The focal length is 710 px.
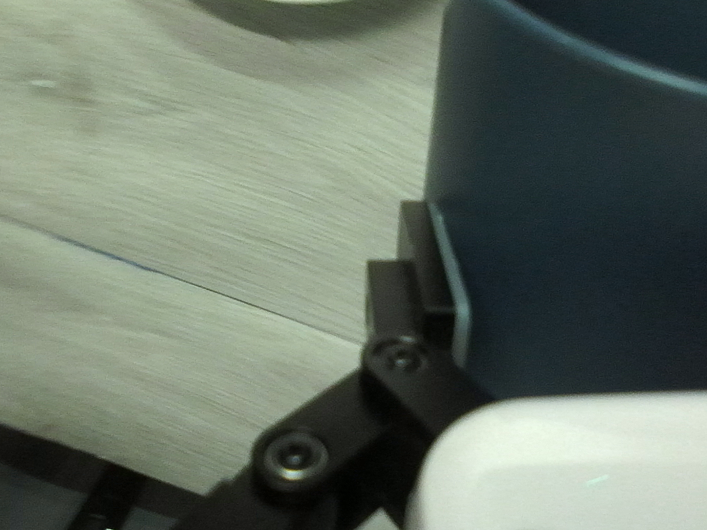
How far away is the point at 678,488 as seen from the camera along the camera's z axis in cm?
7.3

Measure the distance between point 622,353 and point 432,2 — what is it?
293 mm

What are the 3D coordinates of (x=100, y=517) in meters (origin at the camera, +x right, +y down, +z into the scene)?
(-0.197, 0.196, 0.554)

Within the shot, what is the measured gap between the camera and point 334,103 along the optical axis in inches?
15.56

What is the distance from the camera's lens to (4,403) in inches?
19.80

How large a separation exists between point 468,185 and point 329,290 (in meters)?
0.321

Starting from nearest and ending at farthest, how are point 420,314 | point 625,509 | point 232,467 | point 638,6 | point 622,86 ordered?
1. point 625,509
2. point 622,86
3. point 420,314
4. point 638,6
5. point 232,467

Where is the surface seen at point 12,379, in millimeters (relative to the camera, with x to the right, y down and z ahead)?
(-238, 80, 493)

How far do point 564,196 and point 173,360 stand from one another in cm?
40.3

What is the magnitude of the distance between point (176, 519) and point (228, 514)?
0.528 m

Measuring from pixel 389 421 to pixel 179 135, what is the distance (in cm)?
34.0

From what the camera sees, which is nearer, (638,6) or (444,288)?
(444,288)

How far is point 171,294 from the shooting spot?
0.453 meters

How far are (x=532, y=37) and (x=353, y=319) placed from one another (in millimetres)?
356

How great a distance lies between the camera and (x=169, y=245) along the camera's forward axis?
44.0 centimetres

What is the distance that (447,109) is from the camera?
126mm

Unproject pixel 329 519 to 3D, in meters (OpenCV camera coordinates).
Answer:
(-0.003, 0.036, 0.101)

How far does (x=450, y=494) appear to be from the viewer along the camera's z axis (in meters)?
0.074

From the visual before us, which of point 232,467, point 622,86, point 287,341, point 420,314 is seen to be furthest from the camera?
point 232,467

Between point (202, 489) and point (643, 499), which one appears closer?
point (643, 499)

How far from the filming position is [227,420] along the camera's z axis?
0.487m

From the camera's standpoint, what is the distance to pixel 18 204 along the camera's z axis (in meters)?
0.440
